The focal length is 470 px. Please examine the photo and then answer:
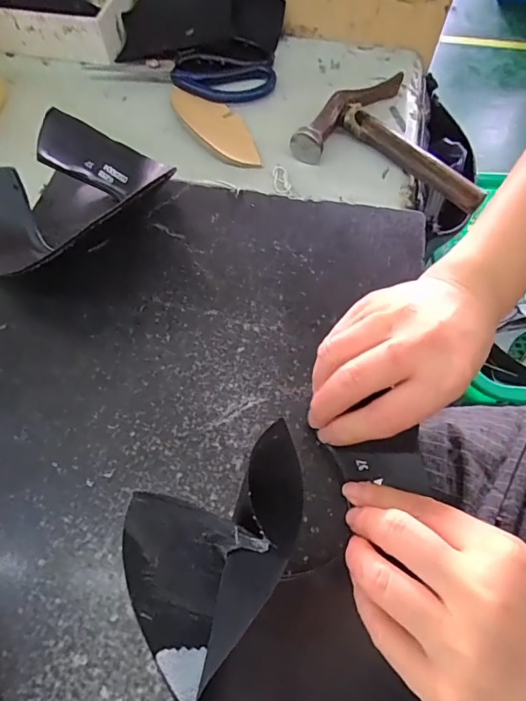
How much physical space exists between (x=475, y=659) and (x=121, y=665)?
0.156 metres

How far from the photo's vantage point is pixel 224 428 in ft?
0.909

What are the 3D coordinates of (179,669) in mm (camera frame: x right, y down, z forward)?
(-36, 138, 203)

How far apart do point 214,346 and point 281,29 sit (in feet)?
1.378

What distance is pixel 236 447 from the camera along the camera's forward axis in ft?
0.891

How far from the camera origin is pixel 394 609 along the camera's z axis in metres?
0.188

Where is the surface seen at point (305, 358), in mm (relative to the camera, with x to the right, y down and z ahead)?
(27, 5, 301)

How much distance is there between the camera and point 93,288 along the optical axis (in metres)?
0.325

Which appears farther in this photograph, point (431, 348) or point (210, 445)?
point (210, 445)

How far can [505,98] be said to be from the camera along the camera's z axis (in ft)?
6.024

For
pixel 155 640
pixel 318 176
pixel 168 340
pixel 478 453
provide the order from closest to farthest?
pixel 155 640 → pixel 168 340 → pixel 478 453 → pixel 318 176

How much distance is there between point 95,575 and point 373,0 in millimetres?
587

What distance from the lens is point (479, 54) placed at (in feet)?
6.131

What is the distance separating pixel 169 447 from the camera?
27.2 cm

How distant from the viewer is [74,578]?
0.238 metres

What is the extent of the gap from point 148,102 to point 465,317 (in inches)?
15.24

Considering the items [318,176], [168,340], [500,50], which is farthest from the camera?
[500,50]

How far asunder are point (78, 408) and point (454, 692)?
23.1 cm

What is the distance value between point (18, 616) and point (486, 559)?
0.715 feet

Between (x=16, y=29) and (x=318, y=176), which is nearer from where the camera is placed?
(x=318, y=176)

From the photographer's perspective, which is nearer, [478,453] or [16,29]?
[478,453]

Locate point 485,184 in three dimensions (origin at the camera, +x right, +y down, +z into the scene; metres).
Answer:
(0.314, -0.235, 0.665)

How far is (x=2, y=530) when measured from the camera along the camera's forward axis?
0.249 m
